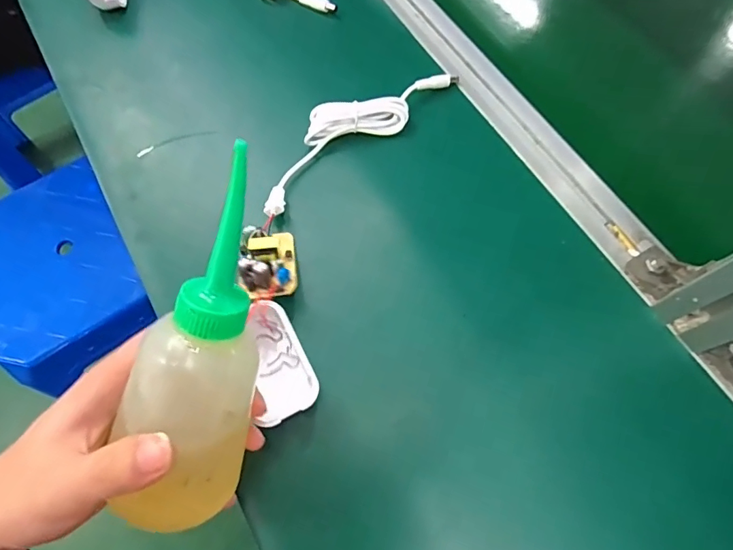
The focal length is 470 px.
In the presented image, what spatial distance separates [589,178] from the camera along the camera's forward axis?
14.54 inches

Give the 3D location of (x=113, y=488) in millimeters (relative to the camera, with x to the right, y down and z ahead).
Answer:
(-101, 85, 185)

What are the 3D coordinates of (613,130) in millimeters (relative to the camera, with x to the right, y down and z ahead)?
(256, -150, 488)

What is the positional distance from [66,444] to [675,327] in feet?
1.191

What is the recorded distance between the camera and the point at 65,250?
2.323 ft

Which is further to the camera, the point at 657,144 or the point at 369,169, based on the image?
the point at 657,144

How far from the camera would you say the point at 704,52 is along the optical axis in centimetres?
42.8

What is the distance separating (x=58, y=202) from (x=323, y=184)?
567 mm

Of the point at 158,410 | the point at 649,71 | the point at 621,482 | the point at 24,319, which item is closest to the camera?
the point at 158,410

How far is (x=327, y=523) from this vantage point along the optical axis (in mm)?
295

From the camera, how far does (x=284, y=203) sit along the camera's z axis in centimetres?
34.7

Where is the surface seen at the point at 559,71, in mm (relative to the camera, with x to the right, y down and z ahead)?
(204, -214, 496)

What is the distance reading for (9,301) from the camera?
0.674 metres

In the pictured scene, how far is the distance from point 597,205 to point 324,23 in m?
0.293

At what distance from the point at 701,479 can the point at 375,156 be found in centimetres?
31.3

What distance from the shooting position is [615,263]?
13.25 inches

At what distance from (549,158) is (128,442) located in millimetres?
346

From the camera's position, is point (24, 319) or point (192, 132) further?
point (24, 319)

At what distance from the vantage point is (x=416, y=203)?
1.200ft

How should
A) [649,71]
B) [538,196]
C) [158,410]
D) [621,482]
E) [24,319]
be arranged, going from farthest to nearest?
[24,319] > [649,71] > [538,196] > [621,482] > [158,410]

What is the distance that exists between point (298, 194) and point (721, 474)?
1.110 feet

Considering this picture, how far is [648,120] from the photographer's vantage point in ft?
1.531
